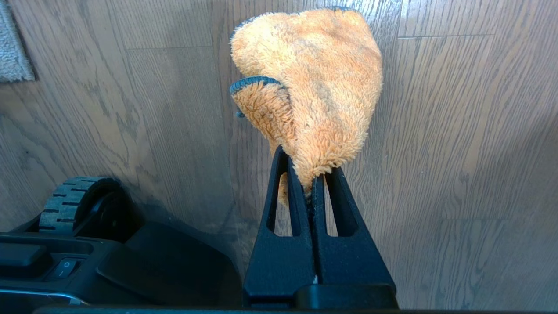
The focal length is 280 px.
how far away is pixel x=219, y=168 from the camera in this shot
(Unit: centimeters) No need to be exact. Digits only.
49
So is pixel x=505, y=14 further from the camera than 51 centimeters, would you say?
no
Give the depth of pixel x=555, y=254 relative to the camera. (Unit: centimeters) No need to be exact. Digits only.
54
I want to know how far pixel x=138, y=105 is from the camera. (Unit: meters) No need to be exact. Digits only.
0.44
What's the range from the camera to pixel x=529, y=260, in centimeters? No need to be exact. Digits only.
55
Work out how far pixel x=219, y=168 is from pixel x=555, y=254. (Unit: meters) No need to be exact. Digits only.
0.67
